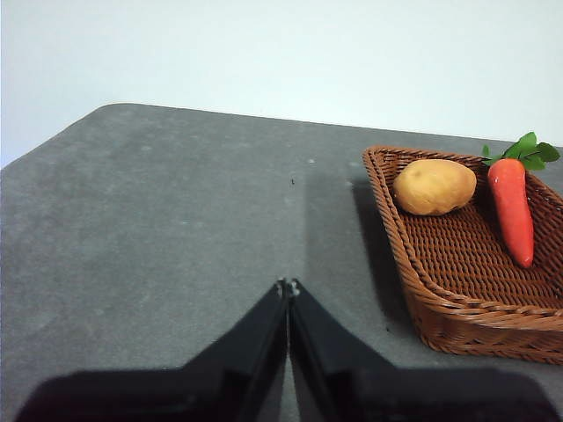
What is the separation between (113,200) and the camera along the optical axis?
423 millimetres

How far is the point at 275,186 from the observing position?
0.494 metres

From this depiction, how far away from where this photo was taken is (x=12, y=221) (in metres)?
0.372

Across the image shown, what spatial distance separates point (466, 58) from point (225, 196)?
51.3 centimetres

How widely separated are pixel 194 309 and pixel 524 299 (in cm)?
27.1

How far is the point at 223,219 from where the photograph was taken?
0.415 meters

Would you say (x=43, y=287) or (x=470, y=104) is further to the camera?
(x=470, y=104)

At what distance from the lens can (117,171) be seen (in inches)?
18.98

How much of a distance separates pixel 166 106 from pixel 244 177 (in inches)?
12.42

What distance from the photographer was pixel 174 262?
346 millimetres

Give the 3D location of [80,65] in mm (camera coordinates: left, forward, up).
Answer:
(359, 694, 253)

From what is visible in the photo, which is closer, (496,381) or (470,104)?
(496,381)

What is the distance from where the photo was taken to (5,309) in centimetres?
28.2

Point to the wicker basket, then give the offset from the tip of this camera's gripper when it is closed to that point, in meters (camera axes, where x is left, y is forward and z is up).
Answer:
[457,307], offset (-0.100, 0.115, -0.027)

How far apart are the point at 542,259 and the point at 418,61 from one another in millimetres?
442

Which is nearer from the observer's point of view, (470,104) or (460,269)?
(460,269)

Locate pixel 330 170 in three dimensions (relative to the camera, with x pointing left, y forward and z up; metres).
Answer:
(-0.058, 0.552, 0.056)

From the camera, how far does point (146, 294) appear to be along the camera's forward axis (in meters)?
0.308
